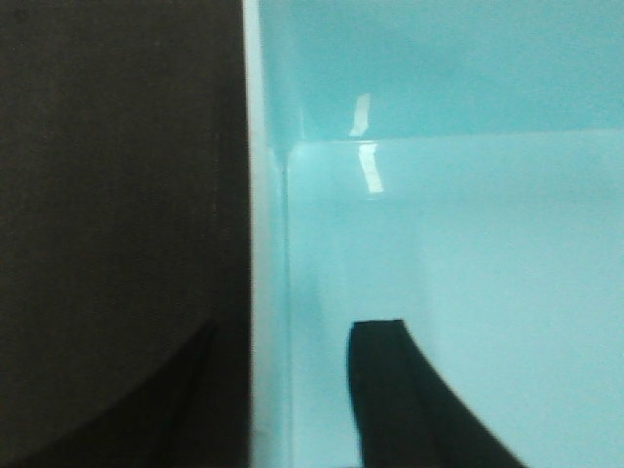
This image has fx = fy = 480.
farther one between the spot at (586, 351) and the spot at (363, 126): The spot at (363, 126)
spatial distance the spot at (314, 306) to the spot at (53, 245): 0.12 meters
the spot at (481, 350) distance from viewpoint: 0.19 meters
